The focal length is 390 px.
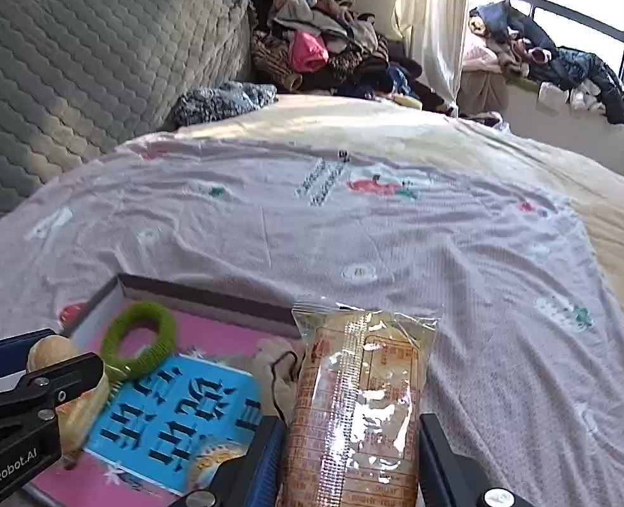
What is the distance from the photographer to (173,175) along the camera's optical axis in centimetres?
64.7

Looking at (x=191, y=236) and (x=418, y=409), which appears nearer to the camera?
(x=418, y=409)

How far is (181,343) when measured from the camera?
33.1 cm

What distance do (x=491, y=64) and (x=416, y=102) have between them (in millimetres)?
897

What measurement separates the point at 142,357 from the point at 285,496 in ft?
0.81

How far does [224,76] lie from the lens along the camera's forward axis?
53.74 inches

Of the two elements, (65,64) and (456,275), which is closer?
(456,275)

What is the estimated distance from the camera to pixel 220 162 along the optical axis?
700mm

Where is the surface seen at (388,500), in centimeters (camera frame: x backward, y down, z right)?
(-8.6, 6.4, 1.9)

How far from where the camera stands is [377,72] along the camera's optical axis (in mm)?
1647

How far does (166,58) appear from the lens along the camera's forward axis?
1051 mm

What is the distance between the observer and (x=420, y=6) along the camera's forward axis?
1943 mm

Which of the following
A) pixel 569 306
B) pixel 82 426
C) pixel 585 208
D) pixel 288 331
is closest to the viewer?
pixel 82 426

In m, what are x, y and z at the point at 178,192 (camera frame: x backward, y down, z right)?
(-0.591, -0.102, -0.211)

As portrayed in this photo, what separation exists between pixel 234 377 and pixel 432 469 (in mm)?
242

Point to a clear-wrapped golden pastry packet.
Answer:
[355, 440]

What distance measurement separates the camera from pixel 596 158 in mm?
2114

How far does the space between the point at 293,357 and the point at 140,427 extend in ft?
0.44

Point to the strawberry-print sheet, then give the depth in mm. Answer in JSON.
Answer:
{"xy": [481, 275], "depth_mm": 419}
